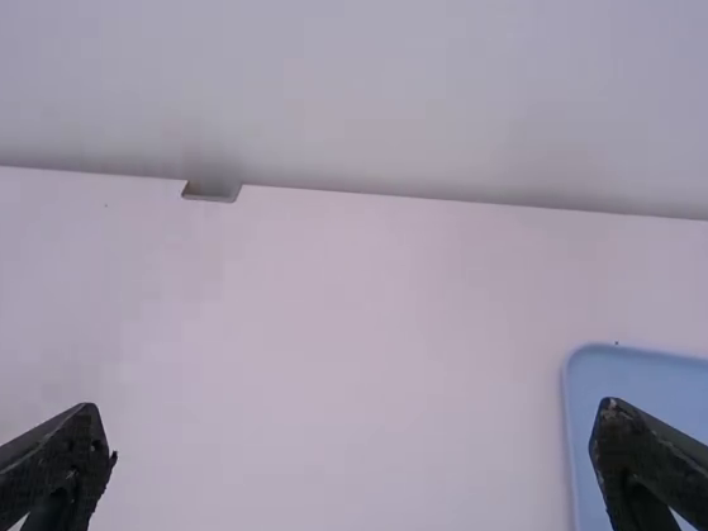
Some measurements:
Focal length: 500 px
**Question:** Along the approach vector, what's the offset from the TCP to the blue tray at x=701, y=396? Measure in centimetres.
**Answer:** 22.6

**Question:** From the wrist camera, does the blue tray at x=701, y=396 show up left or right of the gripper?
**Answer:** right

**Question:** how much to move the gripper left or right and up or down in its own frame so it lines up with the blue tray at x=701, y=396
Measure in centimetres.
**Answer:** right: 27.6, down: 20.0

